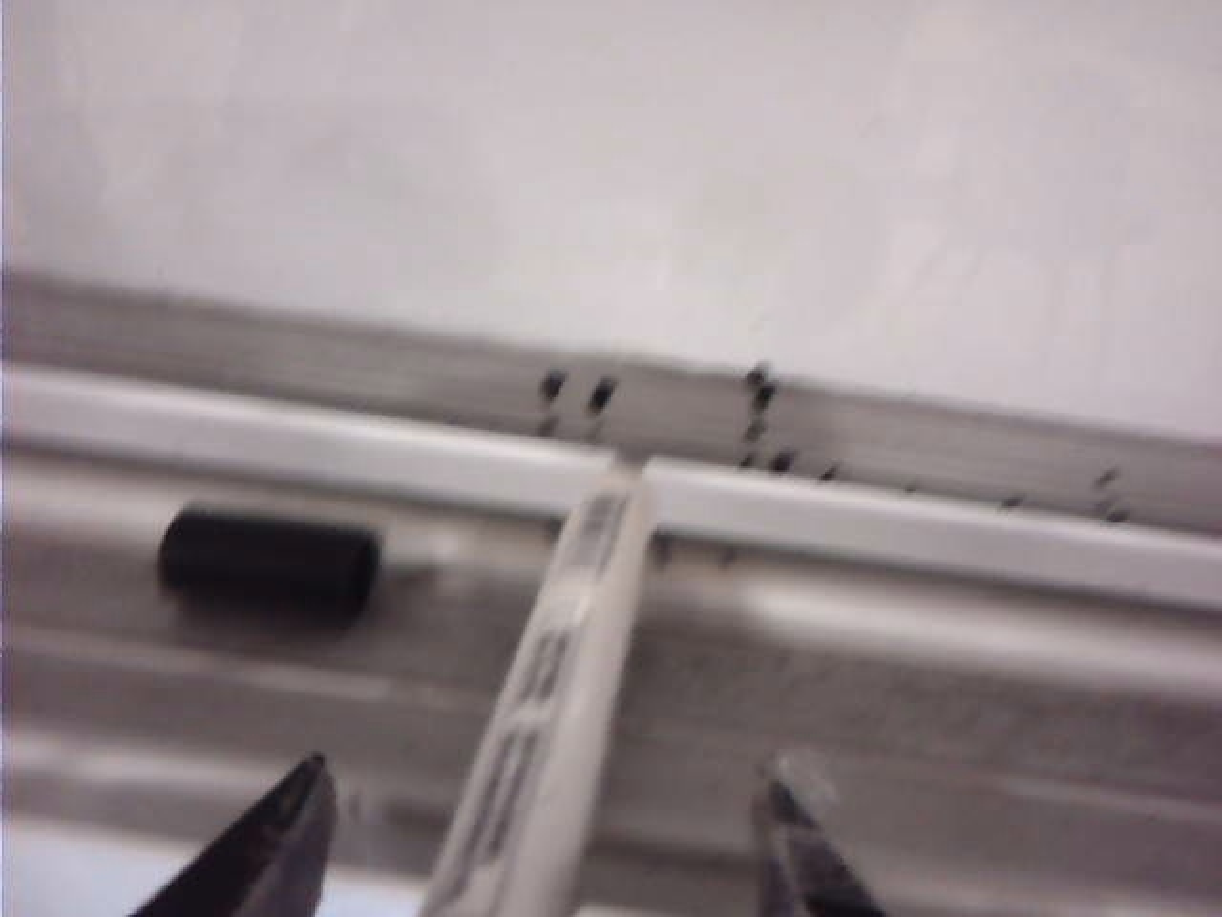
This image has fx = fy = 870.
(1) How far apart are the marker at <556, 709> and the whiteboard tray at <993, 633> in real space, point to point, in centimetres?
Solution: 9.0
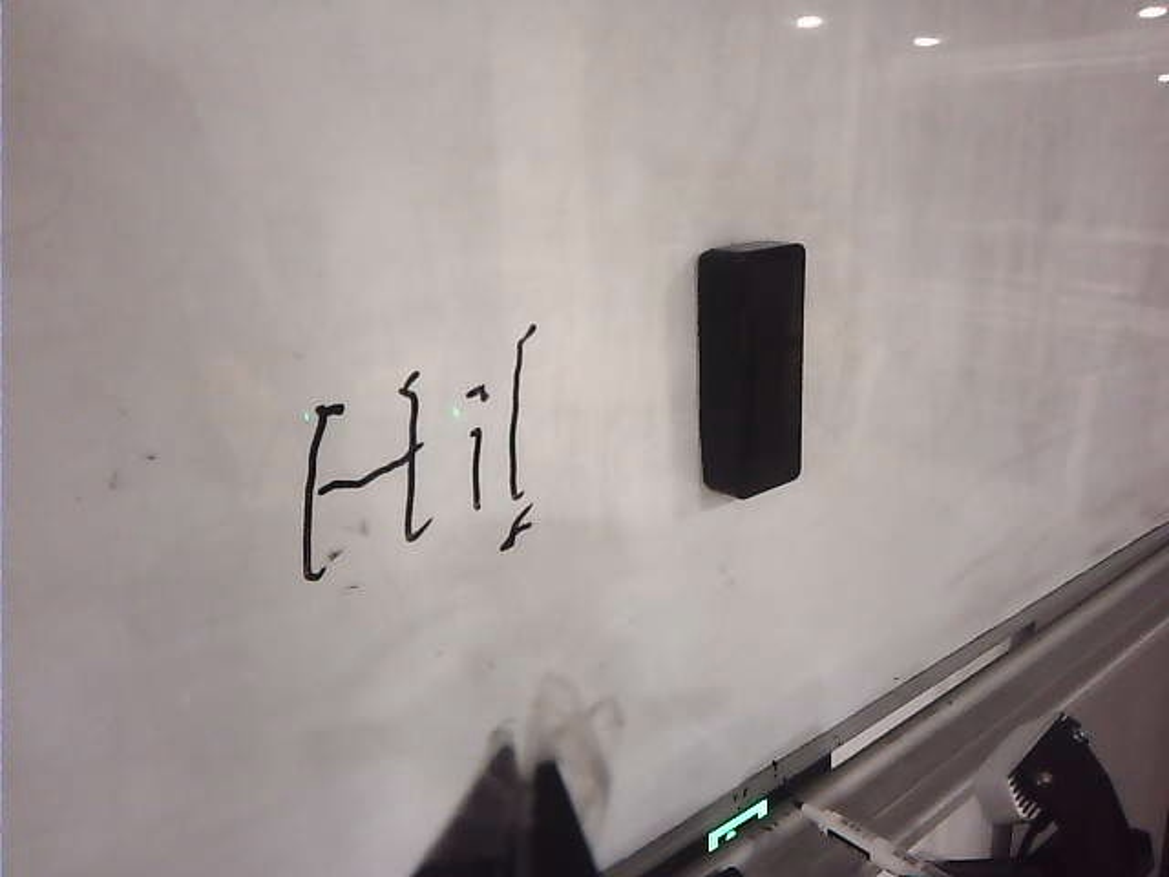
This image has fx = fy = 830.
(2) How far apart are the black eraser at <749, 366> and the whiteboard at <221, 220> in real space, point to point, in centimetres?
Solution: 24.0
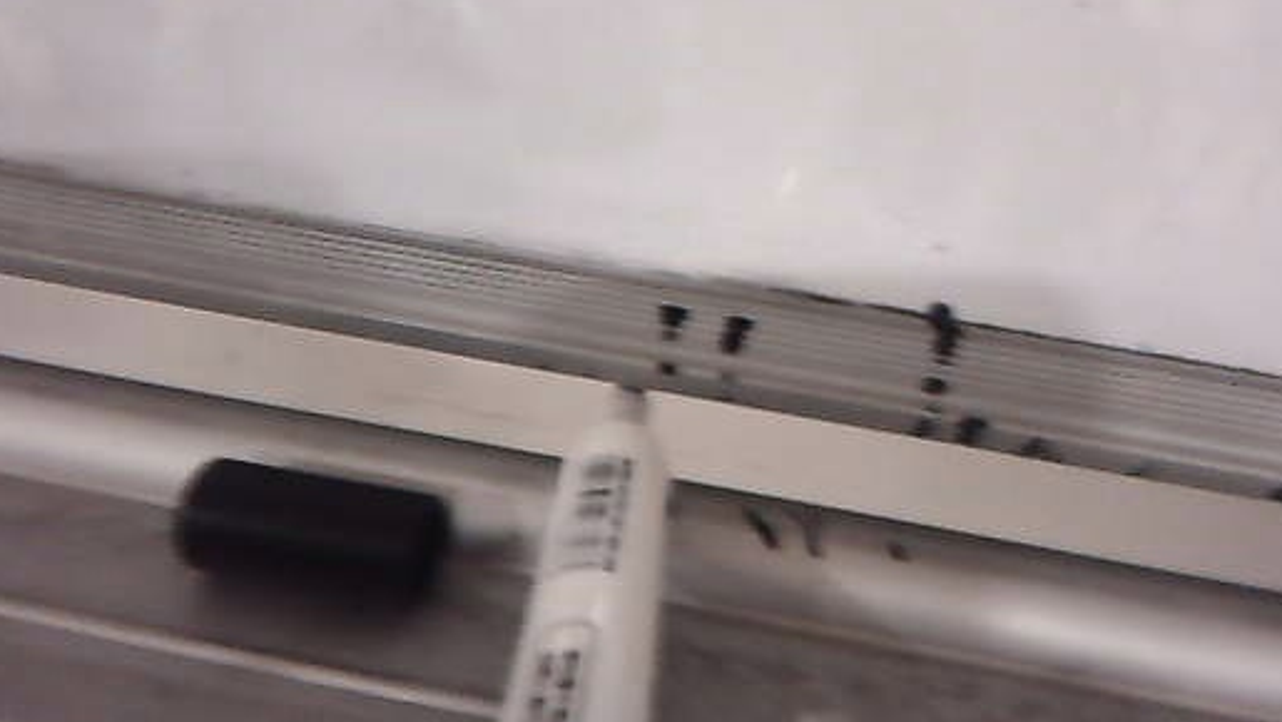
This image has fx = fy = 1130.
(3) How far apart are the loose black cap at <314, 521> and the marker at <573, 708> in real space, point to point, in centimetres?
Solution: 6.6
